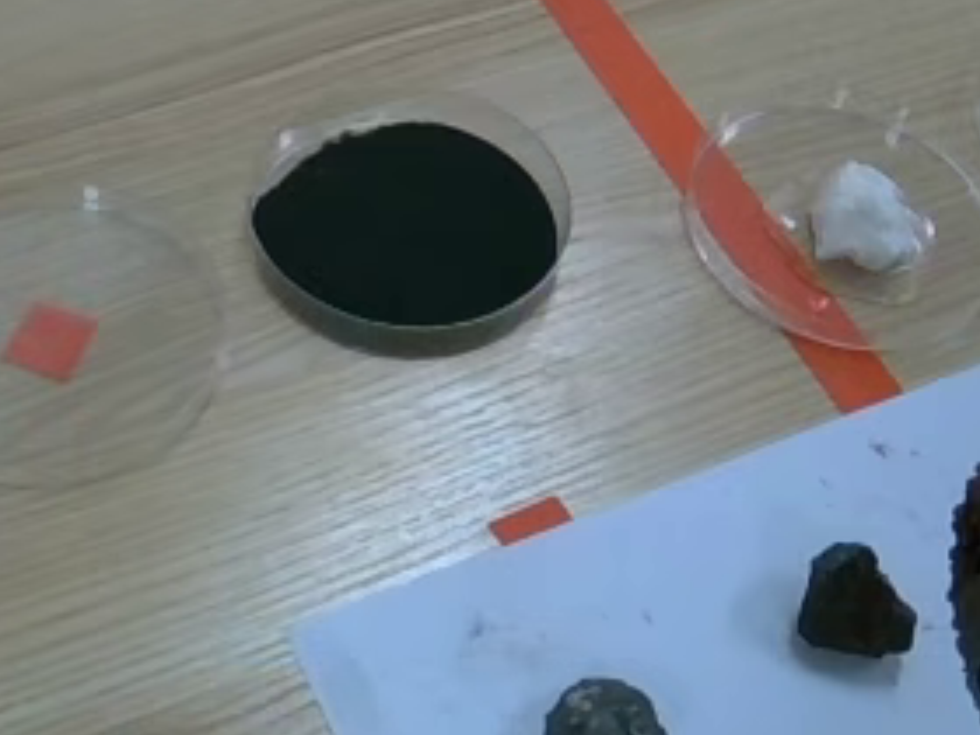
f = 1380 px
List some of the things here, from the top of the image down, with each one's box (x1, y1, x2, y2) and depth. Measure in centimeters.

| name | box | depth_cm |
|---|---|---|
| petri dish | [248, 94, 570, 354] | 38.1 |
| black powder | [252, 122, 560, 329] | 38.0 |
| white cotton ball | [808, 161, 931, 273] | 37.6 |
| dark rock | [794, 542, 917, 658] | 31.3 |

